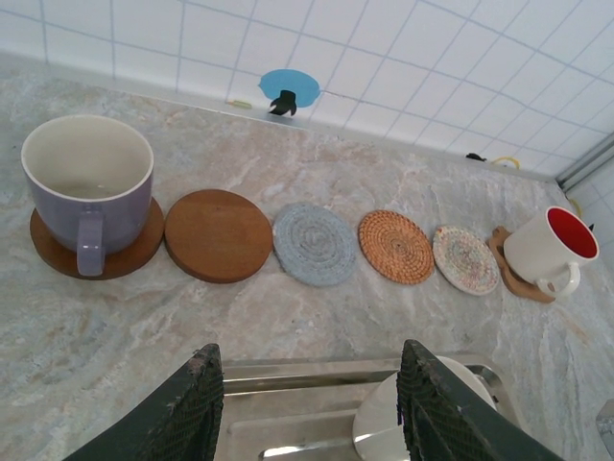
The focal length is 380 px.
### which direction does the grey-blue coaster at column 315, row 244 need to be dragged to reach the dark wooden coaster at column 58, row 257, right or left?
left

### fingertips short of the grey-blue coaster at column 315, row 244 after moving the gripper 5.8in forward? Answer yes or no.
Yes.

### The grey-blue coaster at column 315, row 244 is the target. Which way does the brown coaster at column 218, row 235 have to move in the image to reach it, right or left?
right

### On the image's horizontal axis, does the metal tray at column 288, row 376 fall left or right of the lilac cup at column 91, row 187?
right

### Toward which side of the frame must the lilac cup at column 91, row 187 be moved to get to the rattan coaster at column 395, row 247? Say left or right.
right

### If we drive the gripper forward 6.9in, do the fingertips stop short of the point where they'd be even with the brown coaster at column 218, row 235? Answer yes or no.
Yes.

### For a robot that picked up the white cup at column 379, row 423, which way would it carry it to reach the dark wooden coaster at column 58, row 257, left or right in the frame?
left

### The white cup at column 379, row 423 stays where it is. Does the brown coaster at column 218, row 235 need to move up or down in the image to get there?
down

